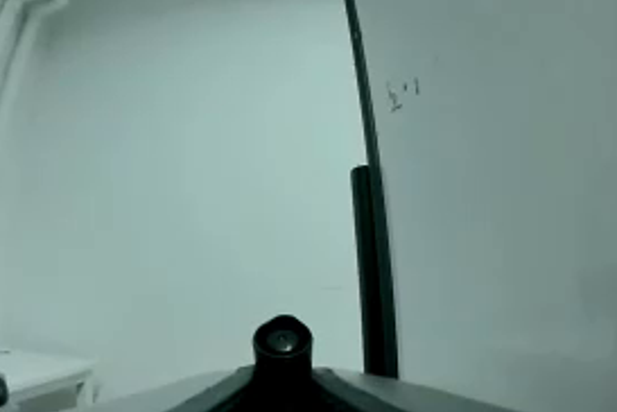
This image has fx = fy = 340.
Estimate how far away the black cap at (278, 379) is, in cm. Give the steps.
True size ≈ 1.9 cm
Opposite edges: (251, 379), (313, 379)
Size in pixels = 313 − 251 = 62 px
Distance = focal length × true size ÷ size in pixels = 340 × 1.9 ÷ 62 = 10.4 cm
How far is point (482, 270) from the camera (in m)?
0.126
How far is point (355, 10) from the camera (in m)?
0.287
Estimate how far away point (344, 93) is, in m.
1.669
